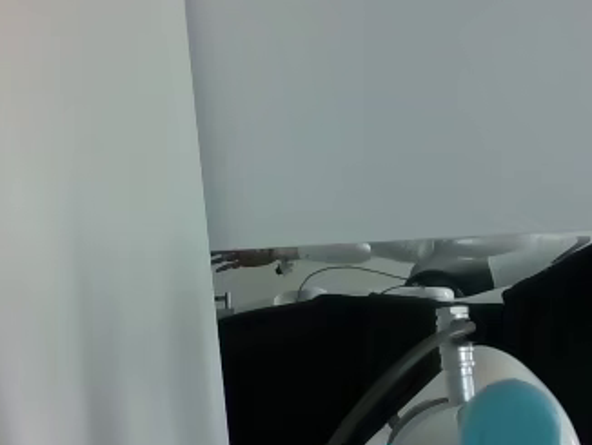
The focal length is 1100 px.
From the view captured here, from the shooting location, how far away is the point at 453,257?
7.121 feet

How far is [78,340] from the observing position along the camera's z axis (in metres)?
0.540

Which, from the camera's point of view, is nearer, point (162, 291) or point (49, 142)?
point (49, 142)

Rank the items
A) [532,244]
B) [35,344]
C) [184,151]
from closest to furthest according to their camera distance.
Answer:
[35,344] < [184,151] < [532,244]

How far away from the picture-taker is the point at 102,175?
585mm

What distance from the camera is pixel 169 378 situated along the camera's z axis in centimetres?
67.5

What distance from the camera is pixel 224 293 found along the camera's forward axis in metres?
2.153

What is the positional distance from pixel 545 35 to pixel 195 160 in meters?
0.243

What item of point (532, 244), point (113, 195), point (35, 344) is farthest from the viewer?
point (532, 244)

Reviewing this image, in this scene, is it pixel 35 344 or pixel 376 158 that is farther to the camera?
pixel 376 158

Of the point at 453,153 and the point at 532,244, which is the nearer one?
the point at 453,153

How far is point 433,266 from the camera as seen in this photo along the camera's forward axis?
2151 millimetres

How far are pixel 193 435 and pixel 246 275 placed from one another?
62.49 inches

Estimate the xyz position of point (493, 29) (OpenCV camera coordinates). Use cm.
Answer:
(12.8, -12.6, 74.2)

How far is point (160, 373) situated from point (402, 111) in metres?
0.248

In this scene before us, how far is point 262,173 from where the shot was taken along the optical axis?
784 millimetres

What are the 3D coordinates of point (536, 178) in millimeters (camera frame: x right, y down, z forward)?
(159, -29, 753)

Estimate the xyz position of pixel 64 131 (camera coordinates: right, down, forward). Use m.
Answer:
(-0.114, -0.045, 0.540)

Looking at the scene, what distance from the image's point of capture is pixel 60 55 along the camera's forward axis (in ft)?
1.787

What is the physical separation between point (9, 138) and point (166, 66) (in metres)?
0.240

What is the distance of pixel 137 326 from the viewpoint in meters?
0.623

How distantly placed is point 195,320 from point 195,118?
141 mm

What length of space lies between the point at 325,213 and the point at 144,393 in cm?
21.6
